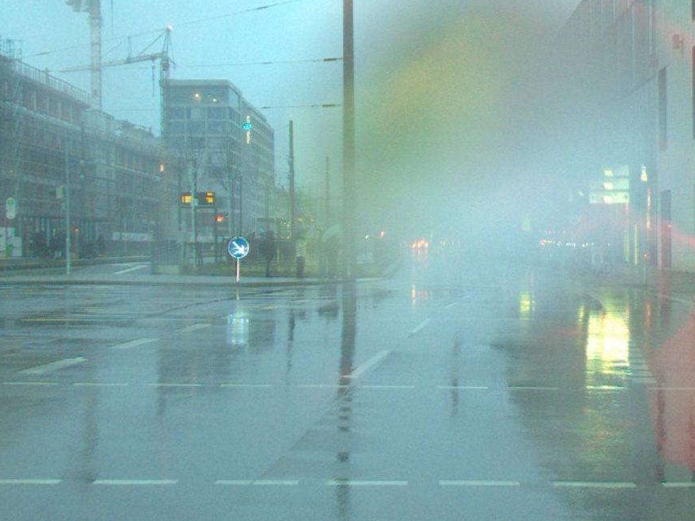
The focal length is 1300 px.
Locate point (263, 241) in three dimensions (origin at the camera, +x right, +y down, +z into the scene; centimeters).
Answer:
(-250, -55, 3996)

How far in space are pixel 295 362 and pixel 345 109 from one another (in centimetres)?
1003

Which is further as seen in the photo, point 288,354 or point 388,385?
point 288,354

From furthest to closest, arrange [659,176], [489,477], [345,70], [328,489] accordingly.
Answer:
[659,176] > [345,70] > [489,477] > [328,489]

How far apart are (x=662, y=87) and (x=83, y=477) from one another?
5541cm

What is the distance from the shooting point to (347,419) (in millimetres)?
10478

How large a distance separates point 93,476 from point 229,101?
105ft

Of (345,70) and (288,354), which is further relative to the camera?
(345,70)

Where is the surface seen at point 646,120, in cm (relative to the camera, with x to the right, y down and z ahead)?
(1292, -580, 5541)

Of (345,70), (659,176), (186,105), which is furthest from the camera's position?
(659,176)

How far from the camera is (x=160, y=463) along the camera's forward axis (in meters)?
8.68

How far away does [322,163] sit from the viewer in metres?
40.0

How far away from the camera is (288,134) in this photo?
3995 centimetres

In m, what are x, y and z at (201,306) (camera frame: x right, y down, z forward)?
(-4.32, 1.31, 39.93)

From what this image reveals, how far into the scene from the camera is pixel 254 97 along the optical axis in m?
39.7

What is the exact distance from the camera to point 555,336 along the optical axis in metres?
56.3

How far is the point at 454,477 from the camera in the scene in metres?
8.12

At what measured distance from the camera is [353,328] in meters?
45.8

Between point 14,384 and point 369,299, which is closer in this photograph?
point 14,384

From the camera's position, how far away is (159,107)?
39424mm

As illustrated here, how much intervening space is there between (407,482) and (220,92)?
32.5 m

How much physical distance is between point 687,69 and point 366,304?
16716 mm

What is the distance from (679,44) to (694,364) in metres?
13.2
